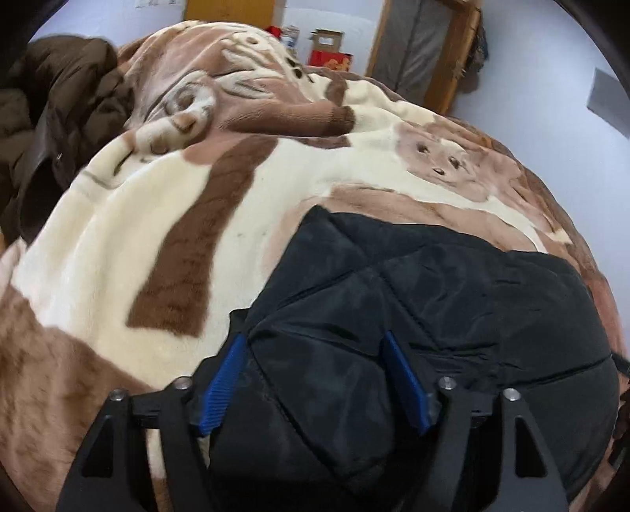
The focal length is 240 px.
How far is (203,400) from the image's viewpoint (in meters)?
0.066

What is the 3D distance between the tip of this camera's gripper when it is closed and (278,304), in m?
0.024

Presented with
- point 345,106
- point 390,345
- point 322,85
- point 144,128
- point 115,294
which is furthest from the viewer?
point 322,85

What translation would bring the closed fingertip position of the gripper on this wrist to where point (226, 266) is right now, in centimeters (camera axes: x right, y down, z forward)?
(-7.2, -3.8, 6.6)

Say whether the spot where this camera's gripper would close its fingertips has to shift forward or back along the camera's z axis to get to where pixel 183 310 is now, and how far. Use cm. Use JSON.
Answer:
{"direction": "forward", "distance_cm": 3.3}

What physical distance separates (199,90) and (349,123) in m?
0.298

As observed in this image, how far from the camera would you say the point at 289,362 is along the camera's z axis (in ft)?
0.368

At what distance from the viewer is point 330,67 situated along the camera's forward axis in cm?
173.1

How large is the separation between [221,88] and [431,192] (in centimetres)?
42.5

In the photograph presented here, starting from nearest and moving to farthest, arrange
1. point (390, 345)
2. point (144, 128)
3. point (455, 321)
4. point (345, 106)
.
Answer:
1. point (390, 345)
2. point (455, 321)
3. point (144, 128)
4. point (345, 106)

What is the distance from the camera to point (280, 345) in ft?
0.391

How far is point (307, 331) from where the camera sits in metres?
0.124

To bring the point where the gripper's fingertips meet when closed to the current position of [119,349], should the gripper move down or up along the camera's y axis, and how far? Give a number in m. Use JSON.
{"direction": "down", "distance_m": 0.023}

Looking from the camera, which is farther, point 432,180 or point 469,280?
point 432,180

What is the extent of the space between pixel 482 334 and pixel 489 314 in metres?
0.018

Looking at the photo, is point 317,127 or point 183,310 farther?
point 317,127

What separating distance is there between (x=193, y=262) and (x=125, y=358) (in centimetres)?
10.1

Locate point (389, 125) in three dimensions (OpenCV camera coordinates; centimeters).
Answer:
(17.1, -31.9, 44.3)

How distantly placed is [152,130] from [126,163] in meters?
0.065

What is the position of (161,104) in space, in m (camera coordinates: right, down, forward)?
(-0.291, -0.320, 0.318)

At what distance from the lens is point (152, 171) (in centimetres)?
24.3

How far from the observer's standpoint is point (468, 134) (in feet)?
2.048

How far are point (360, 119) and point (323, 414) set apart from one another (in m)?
0.514

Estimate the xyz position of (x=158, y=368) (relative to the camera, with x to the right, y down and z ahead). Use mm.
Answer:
(-105, 67, 132)

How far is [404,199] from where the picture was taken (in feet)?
1.000

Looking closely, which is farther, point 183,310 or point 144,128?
point 144,128

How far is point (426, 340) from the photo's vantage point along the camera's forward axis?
0.415 feet
